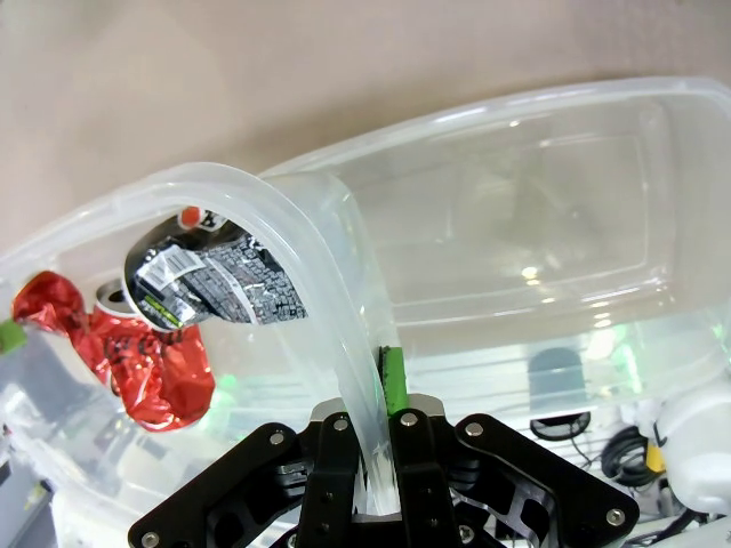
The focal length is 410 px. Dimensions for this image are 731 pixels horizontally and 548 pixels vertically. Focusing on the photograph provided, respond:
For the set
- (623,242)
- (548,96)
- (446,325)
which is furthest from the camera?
(446,325)

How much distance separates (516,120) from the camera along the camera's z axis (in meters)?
0.263

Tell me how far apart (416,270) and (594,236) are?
0.494 feet

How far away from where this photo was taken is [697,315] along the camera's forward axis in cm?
30.6

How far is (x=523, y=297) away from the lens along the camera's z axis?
334mm

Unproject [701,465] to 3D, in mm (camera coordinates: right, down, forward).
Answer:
(315, 170, 266)

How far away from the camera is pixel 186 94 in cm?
31.0

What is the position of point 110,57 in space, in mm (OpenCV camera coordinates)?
(-247, -219, 304)

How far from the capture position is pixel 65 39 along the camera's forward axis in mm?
299

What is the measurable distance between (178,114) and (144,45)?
0.258 ft

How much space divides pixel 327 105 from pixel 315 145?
0.111 ft

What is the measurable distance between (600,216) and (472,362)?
18.1 centimetres

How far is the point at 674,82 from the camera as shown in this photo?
21.1 centimetres

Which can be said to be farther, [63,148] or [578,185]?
[63,148]

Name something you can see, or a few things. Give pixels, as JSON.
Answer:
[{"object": "black-and-silver can", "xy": [218, 280]}]

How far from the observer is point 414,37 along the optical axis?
0.821 feet

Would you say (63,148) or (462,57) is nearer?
(462,57)

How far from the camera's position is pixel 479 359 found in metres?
0.380
